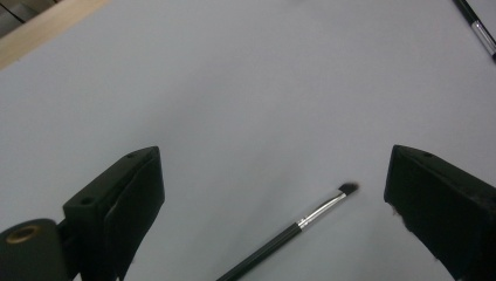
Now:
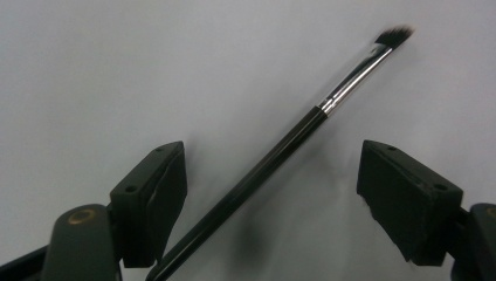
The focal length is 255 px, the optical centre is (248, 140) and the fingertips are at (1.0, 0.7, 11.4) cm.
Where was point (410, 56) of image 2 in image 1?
[363, 200]
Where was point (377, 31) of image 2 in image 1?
[340, 182]
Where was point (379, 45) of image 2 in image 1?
[339, 191]
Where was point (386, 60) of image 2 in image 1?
[343, 201]
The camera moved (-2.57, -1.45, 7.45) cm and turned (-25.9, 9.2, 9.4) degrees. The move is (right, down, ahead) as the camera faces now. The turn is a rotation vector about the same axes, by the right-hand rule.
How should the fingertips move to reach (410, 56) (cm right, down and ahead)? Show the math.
Same point in image 1: (363, 200)
Lens distortion: small
With the camera's turn undone = (363, 200) rotated by (25.9, -9.2, -9.4) degrees = (316, 67)
Parallax in x = 316 - 410 = -94 px
Pixels from centre = 316 - 248 = 68 px
Depth = (focal length * move right - pixels from centre * move ahead) / parallax = (255 * (-2.57) - 68 * 7.45) / (-94) = (-655.35 - 506.6) / (-94) = -1161.95 / (-94) = 12.4 cm
Right of the camera = (x - centre x) * depth / focal length = (410 - 248) * 12.4 / 255 = 7.9 cm
Down from the camera = (y - centre y) * depth / focal length = (56 - 140) * 12.4 / 255 = -4.1 cm
Offset = (right, down, depth) - fingertips = (7.9, -4.1, 12.4) - (1.0, 0.7, 11.4) = (6.9, -4.8, 1.0) cm
Between the fingers? no
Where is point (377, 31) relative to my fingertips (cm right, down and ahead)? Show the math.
Same point in image 1: (340, 182)
Lens distortion: small
With the camera's turn undone = (340, 182) rotated by (25.9, -9.2, -9.4) degrees = (294, 53)
Parallax in x = 294 - 377 = -83 px
Pixels from centre = 294 - 248 = 46 px
Depth = (focal length * move right - pixels from centre * move ahead) / parallax = (255 * (-2.57) - 46 * 7.45) / (-83) = (-655.35 - 342.7) / (-83) = -998.05 / (-83) = 12.0 cm
Right of the camera = (x - centre x) * depth / focal length = (377 - 248) * 12.0 / 255 = 6.1 cm
Down from the camera = (y - centre y) * depth / focal length = (31 - 140) * 12.0 / 255 = -5.1 cm
Offset = (right, down, depth) - fingertips = (6.1, -5.1, 12.0) - (1.0, 0.7, 11.4) = (5.1, -5.8, 0.6) cm
Between the fingers? no
